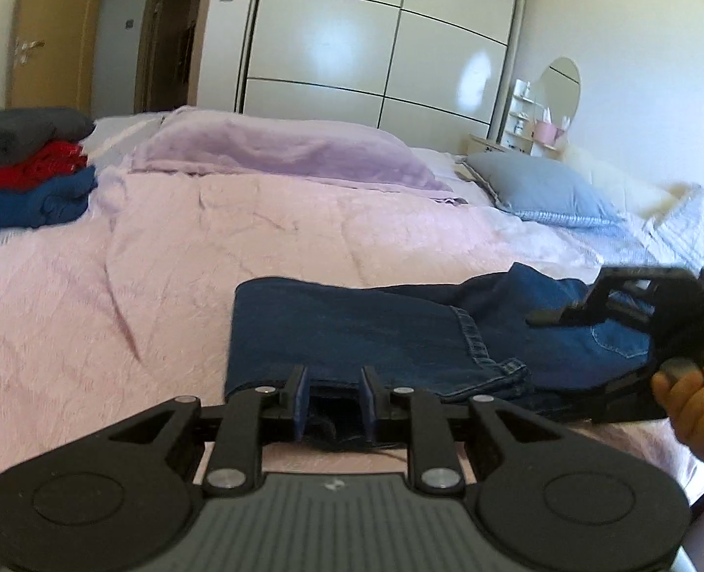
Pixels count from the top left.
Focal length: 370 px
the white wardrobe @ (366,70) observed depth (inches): 79
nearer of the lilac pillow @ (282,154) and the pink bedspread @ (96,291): pink bedspread
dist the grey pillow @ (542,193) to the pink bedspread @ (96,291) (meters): 1.01
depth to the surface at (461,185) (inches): 40
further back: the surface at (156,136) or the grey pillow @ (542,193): grey pillow @ (542,193)
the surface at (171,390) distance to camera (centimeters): 21
